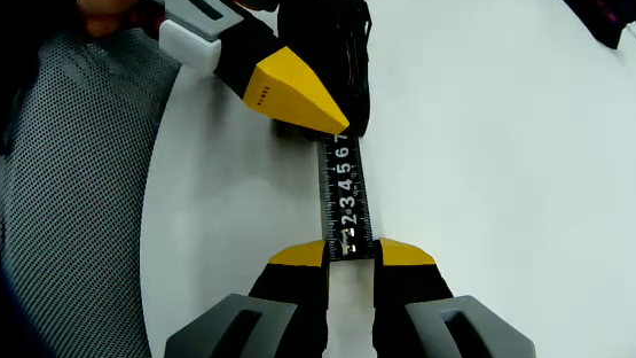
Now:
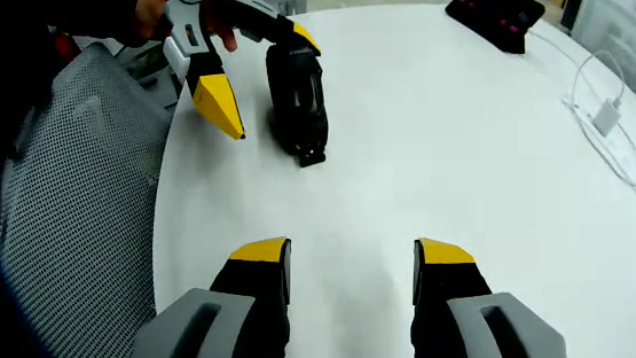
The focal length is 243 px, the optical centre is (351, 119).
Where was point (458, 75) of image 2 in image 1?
[550, 59]
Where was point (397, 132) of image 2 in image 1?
[462, 132]
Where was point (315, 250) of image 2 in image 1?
hidden
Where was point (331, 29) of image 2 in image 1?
out of view
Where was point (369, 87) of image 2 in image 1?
[435, 51]
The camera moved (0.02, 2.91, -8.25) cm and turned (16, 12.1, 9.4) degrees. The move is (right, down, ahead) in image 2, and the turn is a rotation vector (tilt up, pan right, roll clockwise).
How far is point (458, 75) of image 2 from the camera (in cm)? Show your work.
Same point in image 1: (550, 59)
Lens distortion: too large to triangulate
Estimated depth ≈ 31.3 cm
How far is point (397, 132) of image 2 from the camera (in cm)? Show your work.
Same point in image 1: (462, 132)
Lens distortion: too large to triangulate
Estimated depth ≈ 23.8 cm
